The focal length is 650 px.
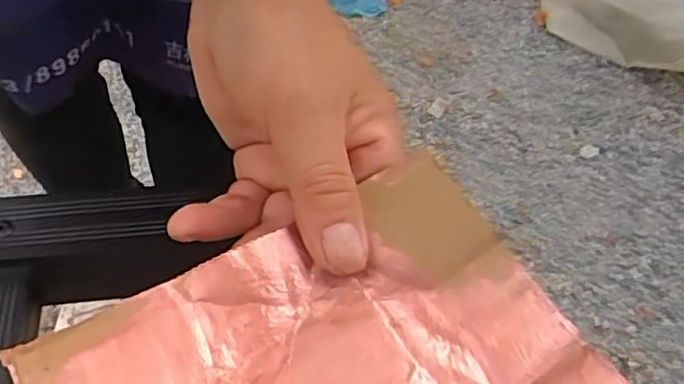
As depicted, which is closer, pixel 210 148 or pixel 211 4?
pixel 211 4

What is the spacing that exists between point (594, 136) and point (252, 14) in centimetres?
107.5

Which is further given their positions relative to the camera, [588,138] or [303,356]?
[588,138]

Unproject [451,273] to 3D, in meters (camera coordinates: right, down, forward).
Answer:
(0.036, 0.026, 0.221)

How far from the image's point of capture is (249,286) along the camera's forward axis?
0.220 meters

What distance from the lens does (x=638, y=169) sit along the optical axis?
1.168 m

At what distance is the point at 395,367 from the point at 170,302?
76 mm

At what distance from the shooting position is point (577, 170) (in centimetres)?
116.1

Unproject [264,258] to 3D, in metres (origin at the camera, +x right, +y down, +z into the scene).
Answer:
(-0.027, 0.022, 0.224)

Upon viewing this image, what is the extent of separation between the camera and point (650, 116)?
4.143 ft

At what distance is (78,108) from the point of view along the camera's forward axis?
2.156ft

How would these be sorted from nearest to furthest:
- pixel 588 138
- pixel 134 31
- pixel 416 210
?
pixel 416 210 < pixel 134 31 < pixel 588 138

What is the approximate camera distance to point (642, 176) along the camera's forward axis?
1156 millimetres

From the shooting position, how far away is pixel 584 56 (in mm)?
1266

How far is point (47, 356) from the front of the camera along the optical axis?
20.1 cm

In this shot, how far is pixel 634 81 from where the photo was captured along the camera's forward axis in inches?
51.01

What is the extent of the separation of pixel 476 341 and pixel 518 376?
16 mm

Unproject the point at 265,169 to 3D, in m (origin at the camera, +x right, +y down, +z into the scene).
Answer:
(-0.031, -0.009, 0.257)

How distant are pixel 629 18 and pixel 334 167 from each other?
1.182 m

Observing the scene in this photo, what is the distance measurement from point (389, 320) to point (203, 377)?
0.062m

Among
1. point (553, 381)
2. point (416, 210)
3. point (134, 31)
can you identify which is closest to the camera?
point (553, 381)
